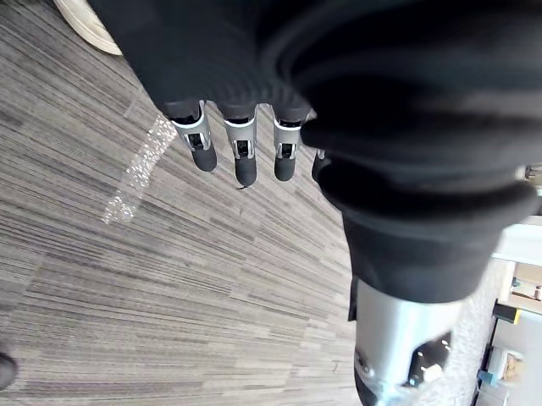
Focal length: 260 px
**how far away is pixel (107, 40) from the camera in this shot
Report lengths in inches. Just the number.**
17.4

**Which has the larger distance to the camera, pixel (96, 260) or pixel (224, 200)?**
pixel (224, 200)

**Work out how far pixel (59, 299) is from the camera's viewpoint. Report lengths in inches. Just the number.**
19.0

